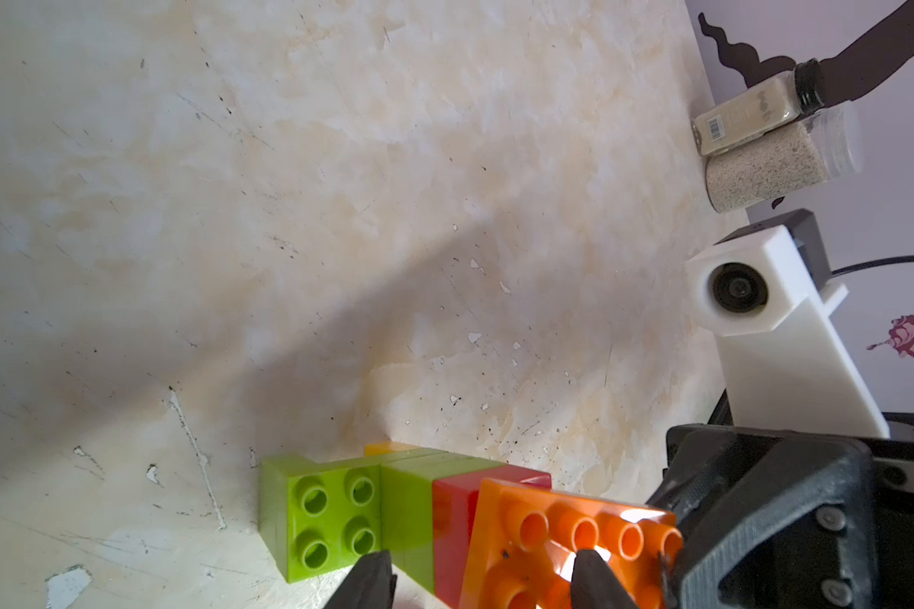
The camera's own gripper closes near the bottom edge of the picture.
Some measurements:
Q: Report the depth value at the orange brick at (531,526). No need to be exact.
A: 10 centimetres.
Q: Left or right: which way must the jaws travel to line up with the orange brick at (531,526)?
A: Right.
